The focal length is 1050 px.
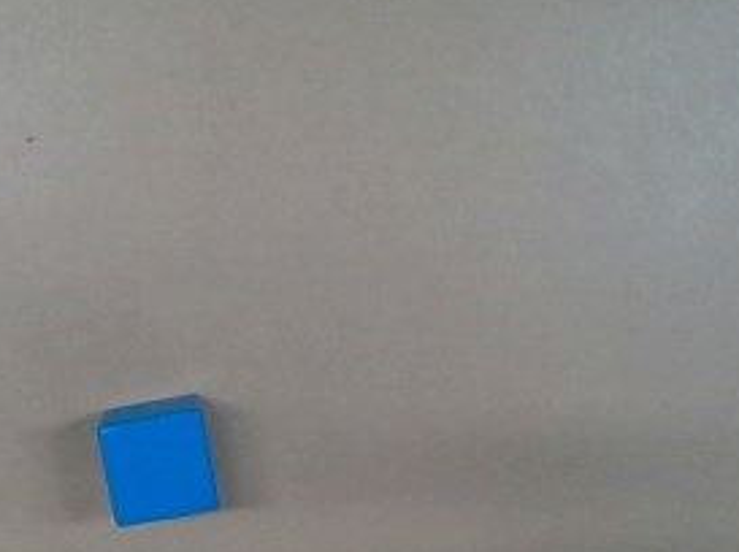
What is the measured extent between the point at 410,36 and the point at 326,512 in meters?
0.24

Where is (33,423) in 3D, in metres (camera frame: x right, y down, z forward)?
(-0.170, 0.075, 0.511)

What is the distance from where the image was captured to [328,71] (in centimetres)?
53.2

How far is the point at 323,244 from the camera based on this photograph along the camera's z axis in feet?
1.76

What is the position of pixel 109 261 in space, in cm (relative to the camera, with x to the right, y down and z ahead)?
(-13.0, -0.7, 51.5)

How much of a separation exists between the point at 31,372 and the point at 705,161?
0.36 metres

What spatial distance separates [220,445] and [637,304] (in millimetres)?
229

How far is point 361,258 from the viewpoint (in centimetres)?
54.0

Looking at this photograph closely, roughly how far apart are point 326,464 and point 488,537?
0.10 m

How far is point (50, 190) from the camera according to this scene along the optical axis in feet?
1.67

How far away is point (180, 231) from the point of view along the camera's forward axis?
1.711ft

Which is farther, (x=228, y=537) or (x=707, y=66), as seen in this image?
(x=707, y=66)

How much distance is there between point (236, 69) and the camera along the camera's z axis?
1.717ft

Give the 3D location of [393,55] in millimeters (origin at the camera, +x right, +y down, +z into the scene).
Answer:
(10, -108, 538)

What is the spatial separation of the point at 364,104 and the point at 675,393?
0.22m

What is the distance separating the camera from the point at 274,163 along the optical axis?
52.9 centimetres

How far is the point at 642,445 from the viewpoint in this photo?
57.4 cm

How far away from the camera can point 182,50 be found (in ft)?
1.70

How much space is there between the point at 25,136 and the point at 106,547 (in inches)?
8.38
